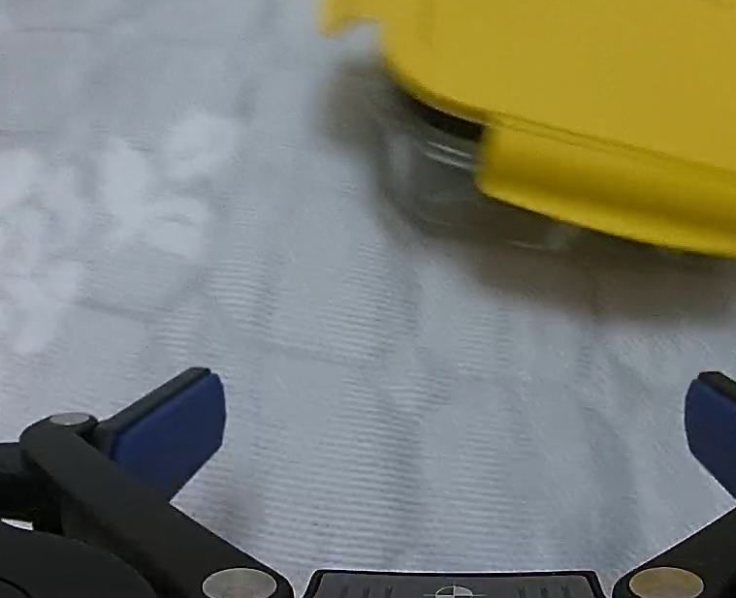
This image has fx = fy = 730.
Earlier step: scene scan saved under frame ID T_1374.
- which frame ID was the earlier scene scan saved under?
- The scene scan was saved under T_1374.
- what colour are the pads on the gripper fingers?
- The finger pads are dark blue.
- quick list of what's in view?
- lidded clear container, patterned cloth, gripper fingers
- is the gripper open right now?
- Yes, its two fingers are spread apart.
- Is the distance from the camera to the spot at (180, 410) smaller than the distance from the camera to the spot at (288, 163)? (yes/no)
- yes
